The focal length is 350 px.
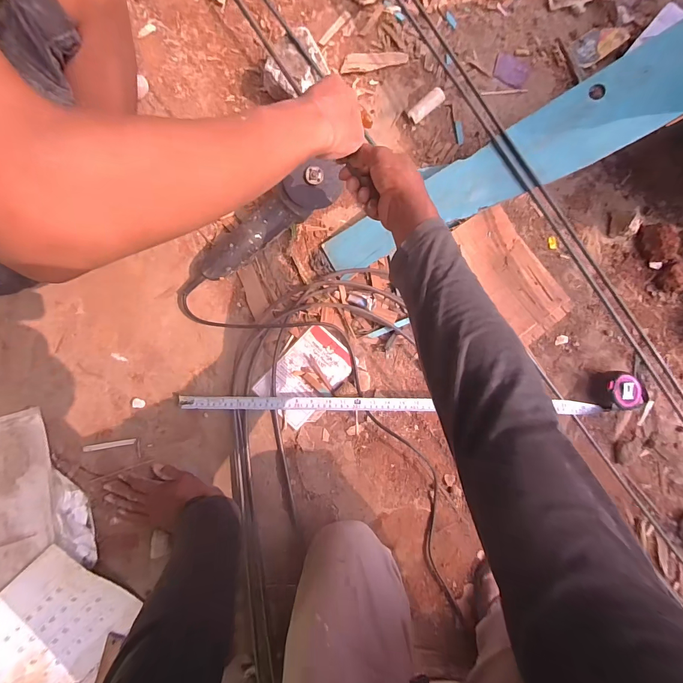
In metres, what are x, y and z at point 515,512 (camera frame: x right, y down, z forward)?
(0.118, 0.115, 0.234)

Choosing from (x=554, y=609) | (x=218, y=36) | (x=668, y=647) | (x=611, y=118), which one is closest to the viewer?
(x=668, y=647)

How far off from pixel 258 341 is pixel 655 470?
2.535ft

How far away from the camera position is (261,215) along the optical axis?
0.580 meters

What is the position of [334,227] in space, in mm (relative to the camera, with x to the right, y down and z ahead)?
(-13, -215, 657)

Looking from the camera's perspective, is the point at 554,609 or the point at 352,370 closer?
the point at 554,609

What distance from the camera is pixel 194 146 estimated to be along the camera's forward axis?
0.762ft

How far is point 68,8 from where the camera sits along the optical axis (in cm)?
23.9

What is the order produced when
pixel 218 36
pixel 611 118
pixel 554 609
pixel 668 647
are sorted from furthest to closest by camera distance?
pixel 218 36 > pixel 611 118 > pixel 554 609 > pixel 668 647

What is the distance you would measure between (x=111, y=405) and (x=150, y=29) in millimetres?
690

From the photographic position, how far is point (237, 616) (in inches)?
22.50

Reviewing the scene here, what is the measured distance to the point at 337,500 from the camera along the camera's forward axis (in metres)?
0.617

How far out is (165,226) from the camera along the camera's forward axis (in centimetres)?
23.3

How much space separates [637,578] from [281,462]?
50.3 cm

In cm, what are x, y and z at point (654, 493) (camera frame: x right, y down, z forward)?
(58.2, 28.2, 64.7)

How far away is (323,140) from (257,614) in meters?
0.705

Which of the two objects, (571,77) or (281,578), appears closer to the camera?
(281,578)

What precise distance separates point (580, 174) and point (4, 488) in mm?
1168

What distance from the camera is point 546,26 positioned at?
68.3cm

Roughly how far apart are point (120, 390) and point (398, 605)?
55.2 centimetres

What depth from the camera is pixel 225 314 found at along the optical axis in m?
0.625

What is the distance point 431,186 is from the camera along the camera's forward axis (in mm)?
592

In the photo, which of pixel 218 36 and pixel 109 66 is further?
pixel 218 36
